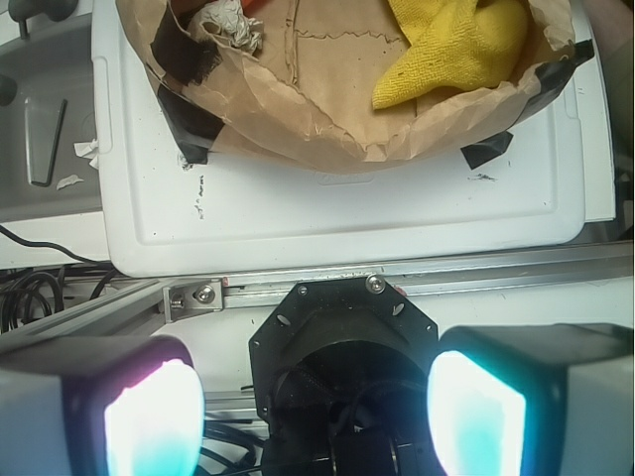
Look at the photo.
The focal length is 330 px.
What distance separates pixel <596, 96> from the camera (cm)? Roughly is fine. 27 centimeters
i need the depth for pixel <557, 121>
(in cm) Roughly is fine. 27 centimeters
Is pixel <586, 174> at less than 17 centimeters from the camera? no
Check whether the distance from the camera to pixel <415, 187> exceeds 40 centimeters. no
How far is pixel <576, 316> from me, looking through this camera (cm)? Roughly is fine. 27 centimeters
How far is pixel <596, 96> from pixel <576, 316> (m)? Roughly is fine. 0.20 meters
